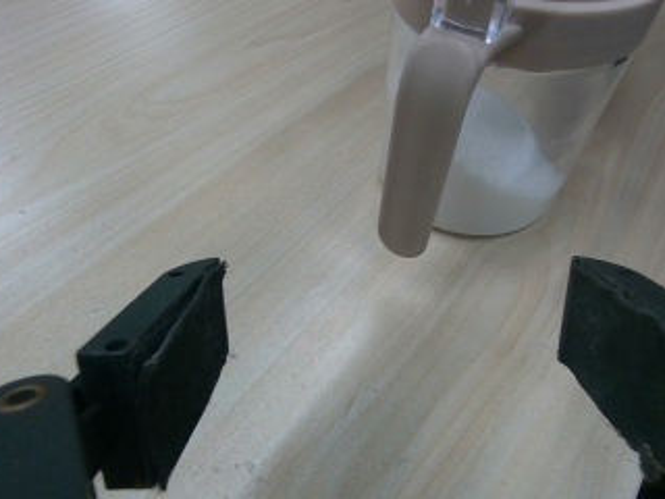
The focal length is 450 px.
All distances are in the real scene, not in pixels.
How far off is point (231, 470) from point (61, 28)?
0.287m

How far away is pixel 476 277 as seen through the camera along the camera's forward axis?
6.81 inches

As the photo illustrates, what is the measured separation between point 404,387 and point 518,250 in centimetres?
7.7

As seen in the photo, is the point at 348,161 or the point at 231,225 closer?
the point at 231,225

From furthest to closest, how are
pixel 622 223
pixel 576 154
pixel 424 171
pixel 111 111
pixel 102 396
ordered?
pixel 111 111 > pixel 622 223 > pixel 576 154 > pixel 424 171 > pixel 102 396

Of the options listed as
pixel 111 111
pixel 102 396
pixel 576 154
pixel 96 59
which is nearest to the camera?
pixel 102 396

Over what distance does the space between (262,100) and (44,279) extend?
0.435 ft

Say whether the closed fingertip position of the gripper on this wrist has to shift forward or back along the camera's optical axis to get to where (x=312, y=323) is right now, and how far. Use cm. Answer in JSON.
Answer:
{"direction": "forward", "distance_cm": 4.9}

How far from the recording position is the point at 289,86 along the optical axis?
24.9 cm

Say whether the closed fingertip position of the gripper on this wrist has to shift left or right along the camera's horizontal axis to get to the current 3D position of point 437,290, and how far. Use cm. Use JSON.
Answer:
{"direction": "right", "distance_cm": 2.4}

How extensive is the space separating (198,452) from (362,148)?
148mm

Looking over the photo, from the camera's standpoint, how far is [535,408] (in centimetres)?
14.2

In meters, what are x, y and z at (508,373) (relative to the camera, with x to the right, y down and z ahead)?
(0.060, 0.042, 0.149)

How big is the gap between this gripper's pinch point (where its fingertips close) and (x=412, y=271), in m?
0.064

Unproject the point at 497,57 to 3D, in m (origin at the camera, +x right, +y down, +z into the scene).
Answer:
(0.044, -0.051, 0.117)

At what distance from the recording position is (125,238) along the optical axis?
0.186 metres

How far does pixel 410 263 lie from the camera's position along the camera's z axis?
0.177 metres

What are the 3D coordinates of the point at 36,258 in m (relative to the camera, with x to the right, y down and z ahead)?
(-0.114, 0.004, 0.180)

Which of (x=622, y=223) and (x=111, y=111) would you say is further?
(x=111, y=111)

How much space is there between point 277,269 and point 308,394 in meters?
0.051

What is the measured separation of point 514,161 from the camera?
0.505 feet

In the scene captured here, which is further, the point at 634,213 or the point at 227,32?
the point at 227,32

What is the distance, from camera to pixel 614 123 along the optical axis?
0.232 meters

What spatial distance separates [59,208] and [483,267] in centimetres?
17.7

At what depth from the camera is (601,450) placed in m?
0.134

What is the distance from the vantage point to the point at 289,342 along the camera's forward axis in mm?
158

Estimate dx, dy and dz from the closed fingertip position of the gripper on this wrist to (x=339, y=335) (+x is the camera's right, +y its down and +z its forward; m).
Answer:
(-0.014, 0.023, 0.046)
